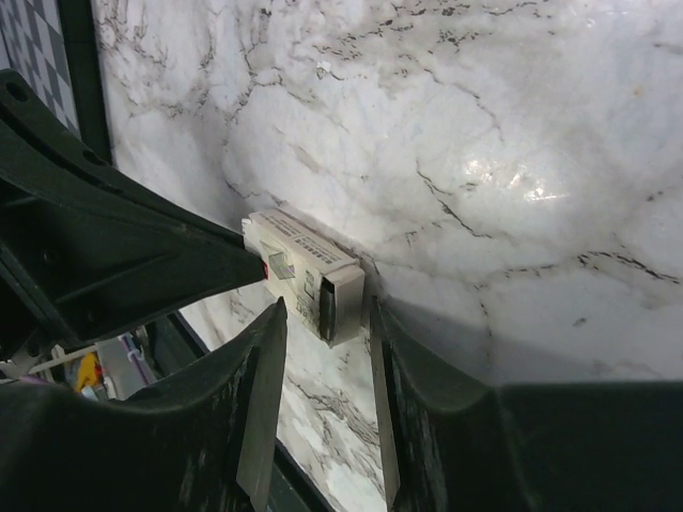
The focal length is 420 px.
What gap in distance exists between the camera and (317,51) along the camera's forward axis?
139mm

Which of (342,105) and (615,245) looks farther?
(342,105)

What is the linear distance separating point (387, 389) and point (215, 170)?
16.7 centimetres

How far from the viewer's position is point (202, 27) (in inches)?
7.52

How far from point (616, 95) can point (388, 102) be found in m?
0.06

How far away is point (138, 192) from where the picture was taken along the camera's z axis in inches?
6.71

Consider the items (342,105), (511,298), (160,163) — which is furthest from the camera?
(160,163)

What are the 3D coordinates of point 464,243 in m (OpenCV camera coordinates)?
(0.034, -0.004, 0.117)

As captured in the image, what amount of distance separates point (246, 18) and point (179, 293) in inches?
4.54

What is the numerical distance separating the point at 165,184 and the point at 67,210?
0.443ft

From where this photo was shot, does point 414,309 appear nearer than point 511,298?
No

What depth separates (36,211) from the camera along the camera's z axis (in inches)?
6.05

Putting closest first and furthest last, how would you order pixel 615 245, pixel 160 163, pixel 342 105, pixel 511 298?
pixel 615 245 → pixel 511 298 → pixel 342 105 → pixel 160 163

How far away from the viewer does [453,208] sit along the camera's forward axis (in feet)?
0.38

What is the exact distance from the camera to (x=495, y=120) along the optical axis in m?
0.10

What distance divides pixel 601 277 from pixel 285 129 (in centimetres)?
12.1

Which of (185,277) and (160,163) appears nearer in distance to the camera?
(185,277)

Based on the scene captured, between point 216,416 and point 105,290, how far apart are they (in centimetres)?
13.2

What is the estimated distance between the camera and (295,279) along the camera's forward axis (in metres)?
0.16

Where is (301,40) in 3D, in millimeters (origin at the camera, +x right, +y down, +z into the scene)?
(-14, -74, 143)

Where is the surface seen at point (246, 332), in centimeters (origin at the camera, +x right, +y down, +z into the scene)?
(-2.6, 2.1, 11.4)

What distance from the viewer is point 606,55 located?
8.0cm

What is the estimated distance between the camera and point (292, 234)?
16.4 centimetres
